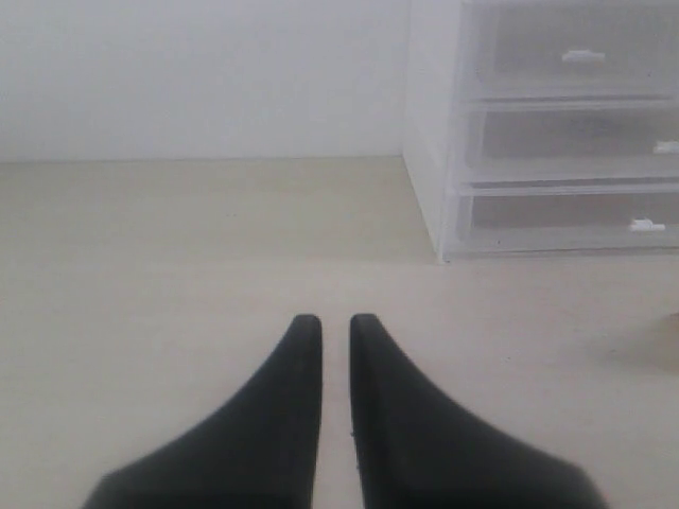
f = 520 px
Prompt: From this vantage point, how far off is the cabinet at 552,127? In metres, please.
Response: 0.419 metres or so.

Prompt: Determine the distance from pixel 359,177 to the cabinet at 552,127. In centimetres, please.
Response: About 25.6 centimetres.

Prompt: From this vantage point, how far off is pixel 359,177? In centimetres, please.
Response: Roughly 62.9 centimetres.

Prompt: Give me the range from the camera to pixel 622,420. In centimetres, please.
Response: 32.6 centimetres, roughly.

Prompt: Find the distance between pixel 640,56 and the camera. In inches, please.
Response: Roughly 15.4 inches from the viewpoint.

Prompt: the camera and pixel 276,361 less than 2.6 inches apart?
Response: No.

